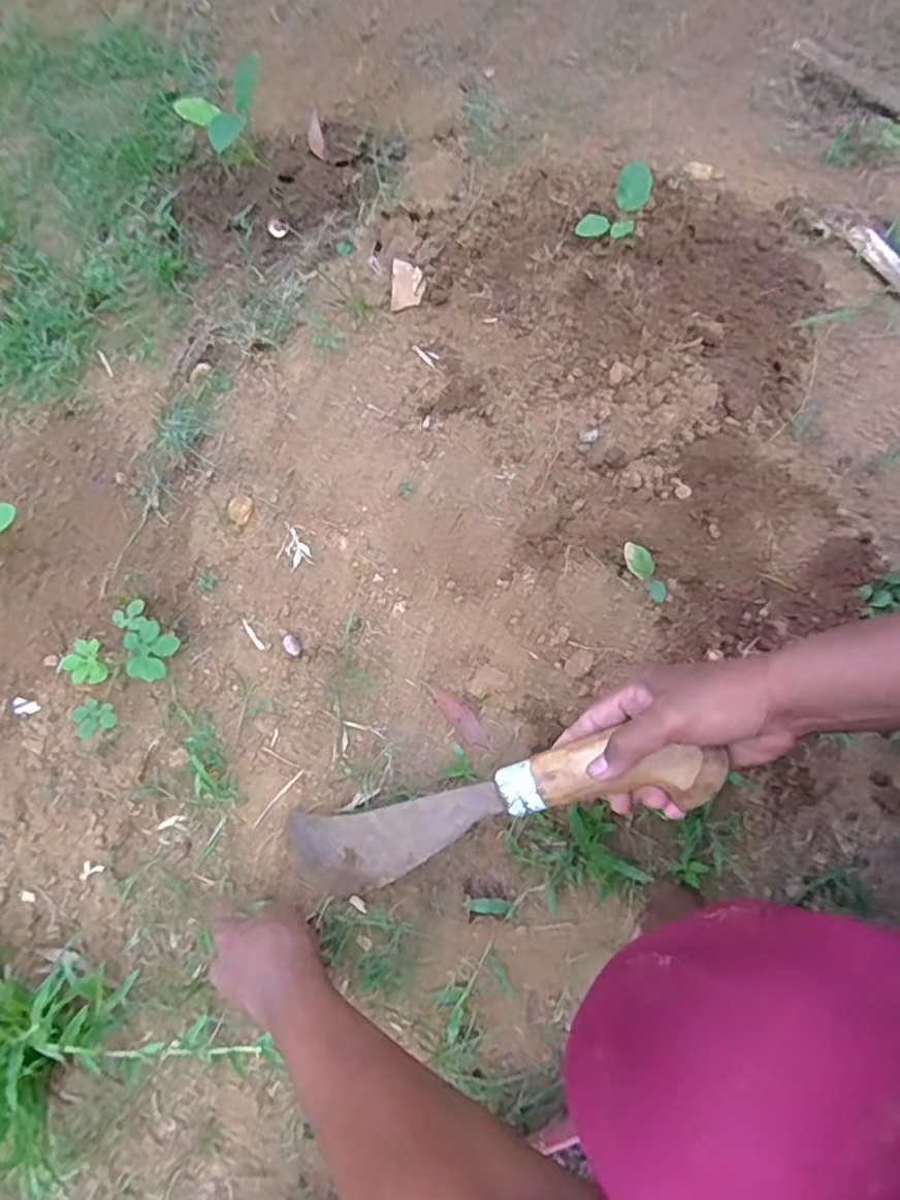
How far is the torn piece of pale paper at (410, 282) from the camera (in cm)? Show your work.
Edges: (397, 258), (396, 313)
Physical size ≈ 5.9 cm
Size in pixels = √((397 - 396)² + (313 - 258)²) = 55 px
Focal length ≈ 690 px
Depth = focal length × physical size / size in pixels = 690 × 5.9 / 55 = 74.0 cm
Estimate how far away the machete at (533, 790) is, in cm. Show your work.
Edges: (296, 857), (726, 751)
Physical size ≈ 32.2 cm
Size in pixels = √((726 - 296)² + (857 - 751)²) = 443 px
Depth = focal length × physical size / size in pixels = 690 × 32.2 / 443 = 50.2 cm
